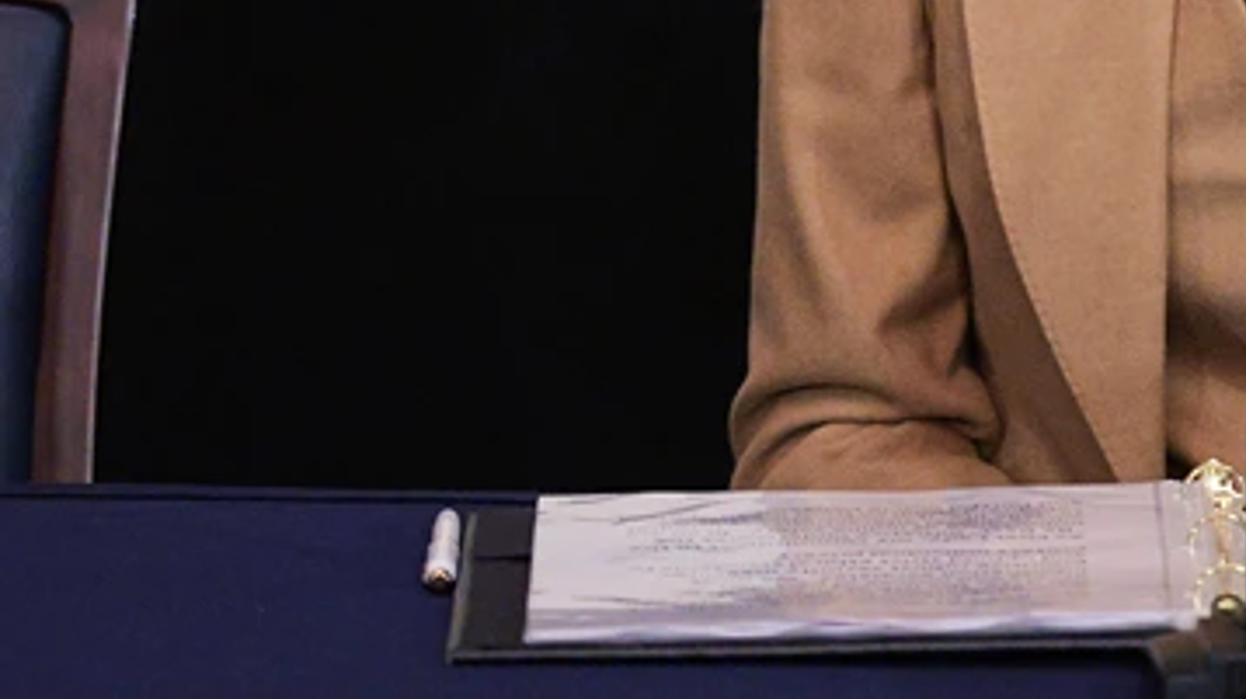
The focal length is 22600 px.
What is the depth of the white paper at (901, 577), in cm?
782.5
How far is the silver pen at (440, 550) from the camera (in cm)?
782.8
